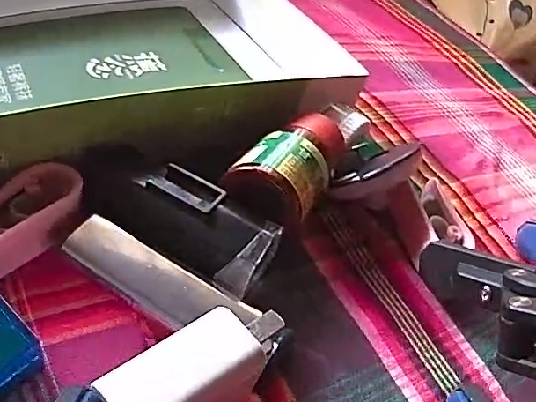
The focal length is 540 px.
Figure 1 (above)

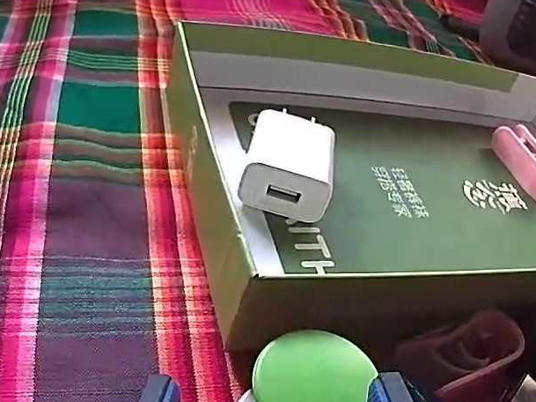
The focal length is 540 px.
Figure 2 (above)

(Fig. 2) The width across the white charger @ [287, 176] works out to 33 mm.
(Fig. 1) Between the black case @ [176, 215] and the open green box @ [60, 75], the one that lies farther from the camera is the open green box.
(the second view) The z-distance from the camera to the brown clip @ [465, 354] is 170 mm.
